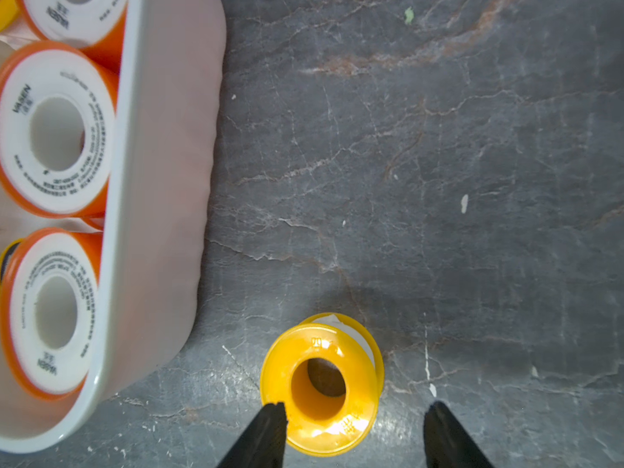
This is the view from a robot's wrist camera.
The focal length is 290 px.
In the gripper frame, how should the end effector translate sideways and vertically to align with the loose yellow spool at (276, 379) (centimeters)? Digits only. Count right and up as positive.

[-3.8, -2.4]

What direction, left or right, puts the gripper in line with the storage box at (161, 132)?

left

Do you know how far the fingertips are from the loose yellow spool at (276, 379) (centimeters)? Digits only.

5.6

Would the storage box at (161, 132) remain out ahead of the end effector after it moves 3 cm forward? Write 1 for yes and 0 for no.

1

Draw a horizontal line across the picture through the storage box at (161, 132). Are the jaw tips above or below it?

below

